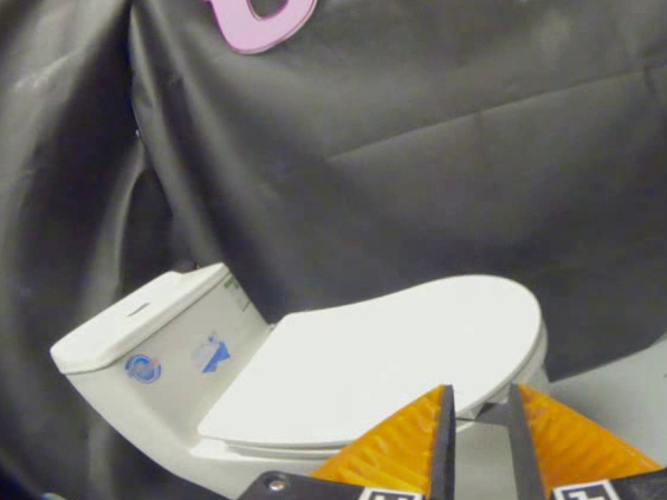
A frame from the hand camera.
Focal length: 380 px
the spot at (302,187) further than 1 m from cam No
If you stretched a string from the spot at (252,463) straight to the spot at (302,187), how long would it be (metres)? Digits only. 0.550
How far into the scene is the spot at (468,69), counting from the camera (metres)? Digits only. 0.553
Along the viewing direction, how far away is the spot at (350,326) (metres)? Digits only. 0.533
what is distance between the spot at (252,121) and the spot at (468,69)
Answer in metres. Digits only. 0.434
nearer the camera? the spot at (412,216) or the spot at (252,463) spot at (252,463)
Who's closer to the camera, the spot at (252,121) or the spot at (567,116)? spot at (567,116)
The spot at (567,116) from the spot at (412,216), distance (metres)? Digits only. 0.351
